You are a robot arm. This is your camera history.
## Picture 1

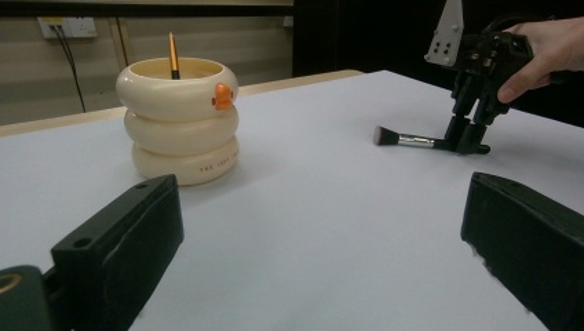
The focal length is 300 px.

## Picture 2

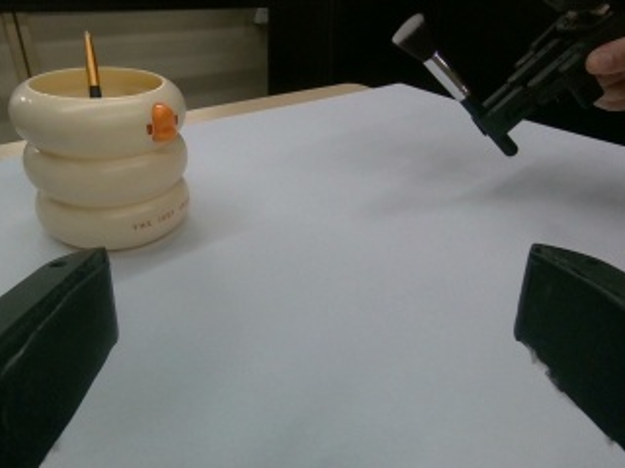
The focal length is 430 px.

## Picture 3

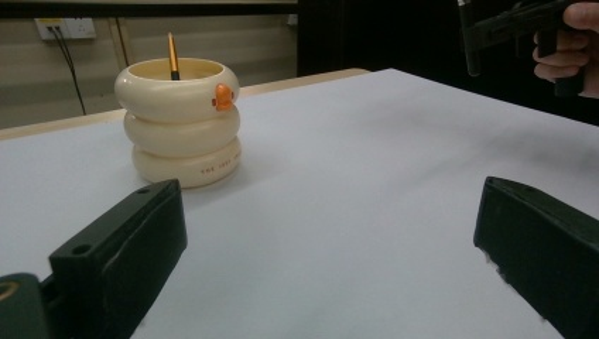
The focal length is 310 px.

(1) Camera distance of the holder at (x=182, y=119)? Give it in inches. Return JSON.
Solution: {"estimate_in": 9.7}
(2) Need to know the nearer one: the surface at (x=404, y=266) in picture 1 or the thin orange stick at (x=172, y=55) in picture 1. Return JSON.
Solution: {"estimate": "surface at (x=404, y=266) in picture 1"}
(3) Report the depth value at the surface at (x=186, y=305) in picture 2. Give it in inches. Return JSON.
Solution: {"estimate_in": 9.4}
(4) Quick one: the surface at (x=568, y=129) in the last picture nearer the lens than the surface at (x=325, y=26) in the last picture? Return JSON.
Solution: {"estimate": true}
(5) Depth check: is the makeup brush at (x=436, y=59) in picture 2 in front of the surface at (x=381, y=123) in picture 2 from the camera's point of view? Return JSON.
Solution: {"estimate": true}
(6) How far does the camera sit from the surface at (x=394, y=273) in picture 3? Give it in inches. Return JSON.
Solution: {"estimate_in": 8.6}
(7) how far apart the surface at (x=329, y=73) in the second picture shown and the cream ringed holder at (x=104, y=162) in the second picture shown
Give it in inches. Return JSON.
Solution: {"estimate_in": 57.6}
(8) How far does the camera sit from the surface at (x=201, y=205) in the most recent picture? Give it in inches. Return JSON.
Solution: {"estimate_in": 10.5}
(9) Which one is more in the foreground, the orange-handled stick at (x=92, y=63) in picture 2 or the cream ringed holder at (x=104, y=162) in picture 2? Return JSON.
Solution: {"estimate": "cream ringed holder"}
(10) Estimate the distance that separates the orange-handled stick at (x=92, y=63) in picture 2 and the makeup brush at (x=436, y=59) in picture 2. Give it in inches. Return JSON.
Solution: {"estimate_in": 10.1}
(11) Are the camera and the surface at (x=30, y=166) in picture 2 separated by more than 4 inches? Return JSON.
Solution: {"estimate": true}
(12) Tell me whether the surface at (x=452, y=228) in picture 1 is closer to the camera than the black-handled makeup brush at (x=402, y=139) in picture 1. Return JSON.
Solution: {"estimate": true}
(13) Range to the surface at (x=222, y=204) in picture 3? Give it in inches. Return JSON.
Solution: {"estimate_in": 10.6}
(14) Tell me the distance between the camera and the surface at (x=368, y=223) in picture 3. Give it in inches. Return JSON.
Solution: {"estimate_in": 10.3}
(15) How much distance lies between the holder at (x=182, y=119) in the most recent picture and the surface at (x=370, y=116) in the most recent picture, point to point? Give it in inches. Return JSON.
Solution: {"estimate_in": 11.9}
